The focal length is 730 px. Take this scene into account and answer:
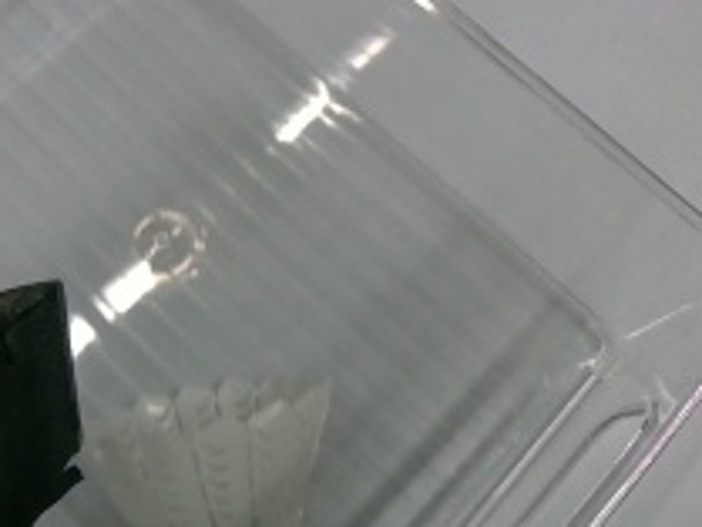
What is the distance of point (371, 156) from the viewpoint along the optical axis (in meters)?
0.236

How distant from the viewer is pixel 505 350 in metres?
0.222

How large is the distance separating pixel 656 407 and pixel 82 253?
0.181 metres

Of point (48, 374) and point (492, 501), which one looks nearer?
point (48, 374)

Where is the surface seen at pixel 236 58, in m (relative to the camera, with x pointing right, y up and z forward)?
(-0.038, 0.068, 0.243)

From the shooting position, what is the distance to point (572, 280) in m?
0.229

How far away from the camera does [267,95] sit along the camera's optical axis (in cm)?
24.0

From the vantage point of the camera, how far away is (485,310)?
0.225 metres

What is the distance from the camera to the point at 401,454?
21.1 cm

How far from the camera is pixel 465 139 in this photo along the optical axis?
0.789 feet

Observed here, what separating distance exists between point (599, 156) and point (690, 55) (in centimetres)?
5.5

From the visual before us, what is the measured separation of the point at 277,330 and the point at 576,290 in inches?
3.72

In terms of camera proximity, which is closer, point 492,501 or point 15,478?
point 15,478

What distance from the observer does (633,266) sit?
23.2 cm

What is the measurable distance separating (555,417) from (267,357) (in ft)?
0.291

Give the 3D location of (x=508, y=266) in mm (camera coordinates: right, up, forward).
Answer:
(50, -1, 229)

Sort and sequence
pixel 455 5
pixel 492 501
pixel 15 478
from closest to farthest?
pixel 15 478
pixel 492 501
pixel 455 5
